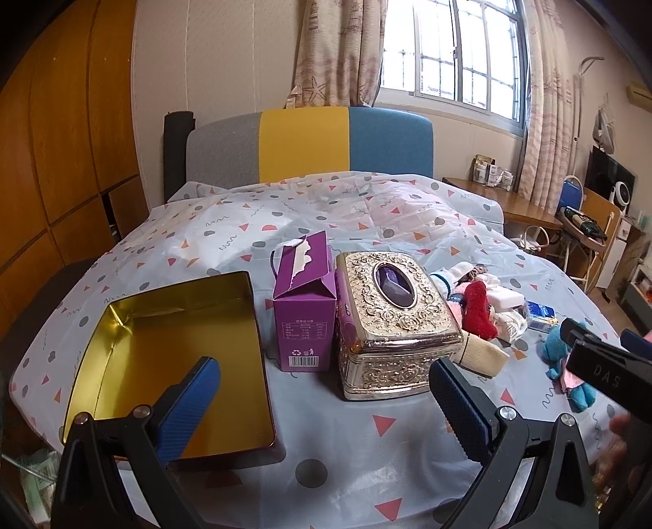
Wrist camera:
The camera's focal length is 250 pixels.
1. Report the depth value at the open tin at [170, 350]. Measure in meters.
0.311 m
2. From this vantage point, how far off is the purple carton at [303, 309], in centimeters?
23.5 cm
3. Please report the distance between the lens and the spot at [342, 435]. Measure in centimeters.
22.8 cm
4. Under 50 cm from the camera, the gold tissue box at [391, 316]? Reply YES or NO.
YES
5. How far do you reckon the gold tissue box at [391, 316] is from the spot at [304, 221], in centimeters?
51.3 cm
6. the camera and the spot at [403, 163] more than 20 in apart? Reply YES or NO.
YES
